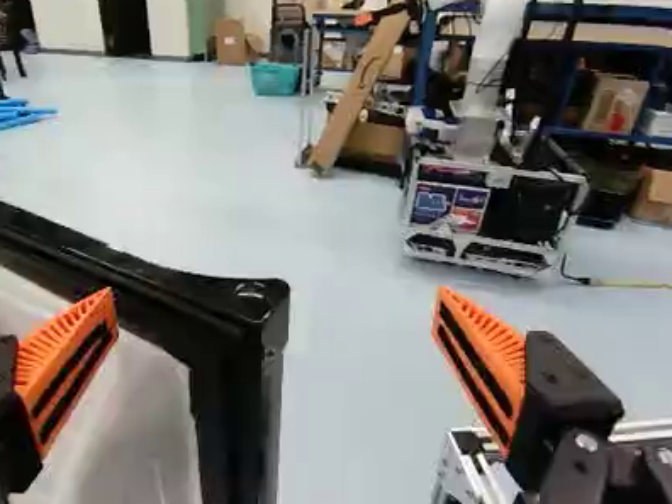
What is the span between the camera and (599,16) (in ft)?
6.198

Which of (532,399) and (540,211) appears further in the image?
(540,211)

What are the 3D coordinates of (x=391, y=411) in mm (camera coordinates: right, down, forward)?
(132, 402, 1123)

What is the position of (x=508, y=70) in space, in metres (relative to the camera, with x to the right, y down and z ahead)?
(0.623, -0.668, 1.532)

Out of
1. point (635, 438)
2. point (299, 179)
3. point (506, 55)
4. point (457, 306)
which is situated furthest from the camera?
point (299, 179)

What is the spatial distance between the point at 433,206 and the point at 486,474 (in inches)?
49.25

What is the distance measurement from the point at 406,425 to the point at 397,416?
0.027 meters

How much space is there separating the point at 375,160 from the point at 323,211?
0.626 meters

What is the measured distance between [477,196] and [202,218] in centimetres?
117.3

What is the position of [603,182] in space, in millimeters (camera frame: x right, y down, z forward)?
(1298, -355, 2192)

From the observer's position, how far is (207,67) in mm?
5773

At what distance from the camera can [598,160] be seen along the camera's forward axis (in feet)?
7.352

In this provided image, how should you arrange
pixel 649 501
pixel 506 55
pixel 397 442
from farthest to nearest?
pixel 506 55, pixel 397 442, pixel 649 501

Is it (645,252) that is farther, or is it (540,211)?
(645,252)

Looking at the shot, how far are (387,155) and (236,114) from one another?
1731 mm

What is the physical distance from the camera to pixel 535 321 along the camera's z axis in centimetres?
151.1

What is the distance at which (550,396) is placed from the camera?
126mm

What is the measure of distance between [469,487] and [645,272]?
6.018ft

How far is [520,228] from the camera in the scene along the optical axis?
1.585 m

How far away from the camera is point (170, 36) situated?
228.13 inches

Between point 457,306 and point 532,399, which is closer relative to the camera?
point 532,399

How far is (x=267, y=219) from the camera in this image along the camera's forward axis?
1.905 metres

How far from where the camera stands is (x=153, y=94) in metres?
3.956
